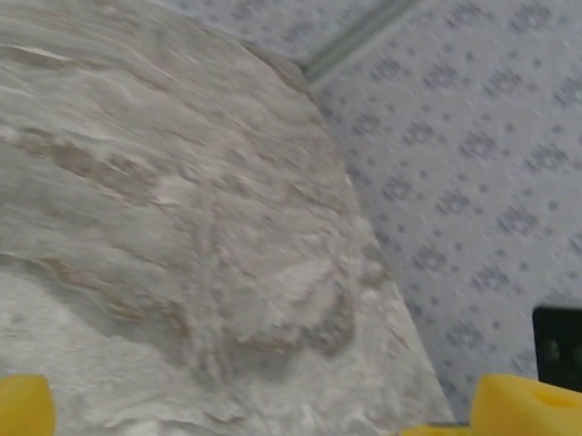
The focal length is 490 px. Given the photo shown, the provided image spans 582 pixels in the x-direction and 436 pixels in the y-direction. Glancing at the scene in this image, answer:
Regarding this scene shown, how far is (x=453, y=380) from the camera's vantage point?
0.72 metres

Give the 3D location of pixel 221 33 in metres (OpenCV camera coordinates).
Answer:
(-0.091, -0.240, 0.632)

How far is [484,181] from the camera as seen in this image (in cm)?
69.5

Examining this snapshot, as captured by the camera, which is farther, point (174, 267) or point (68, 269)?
point (174, 267)

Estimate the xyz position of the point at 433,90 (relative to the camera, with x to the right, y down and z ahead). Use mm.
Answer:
(207, -186, 733)

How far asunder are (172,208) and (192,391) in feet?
0.51

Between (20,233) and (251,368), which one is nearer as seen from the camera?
(20,233)

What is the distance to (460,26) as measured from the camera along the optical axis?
2.329ft

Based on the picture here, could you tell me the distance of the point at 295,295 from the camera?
503 mm

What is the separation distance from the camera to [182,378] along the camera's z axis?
353 millimetres

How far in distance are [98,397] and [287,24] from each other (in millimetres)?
588

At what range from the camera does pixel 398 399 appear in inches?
22.18

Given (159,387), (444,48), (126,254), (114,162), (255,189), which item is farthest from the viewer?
(444,48)

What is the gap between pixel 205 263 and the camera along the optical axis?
42.3 centimetres

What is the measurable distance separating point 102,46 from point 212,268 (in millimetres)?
231

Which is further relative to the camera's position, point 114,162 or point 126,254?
point 114,162

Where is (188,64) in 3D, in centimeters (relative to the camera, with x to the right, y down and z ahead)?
(-11.5, -17.2, 54.3)

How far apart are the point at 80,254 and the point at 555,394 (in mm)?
313

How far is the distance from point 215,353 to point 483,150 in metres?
0.49

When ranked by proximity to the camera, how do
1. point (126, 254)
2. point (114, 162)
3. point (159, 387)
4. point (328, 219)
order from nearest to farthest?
1. point (159, 387)
2. point (126, 254)
3. point (114, 162)
4. point (328, 219)

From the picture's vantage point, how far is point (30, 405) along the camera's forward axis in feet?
0.27

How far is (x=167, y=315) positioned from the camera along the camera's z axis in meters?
0.37

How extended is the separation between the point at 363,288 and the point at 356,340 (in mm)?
80
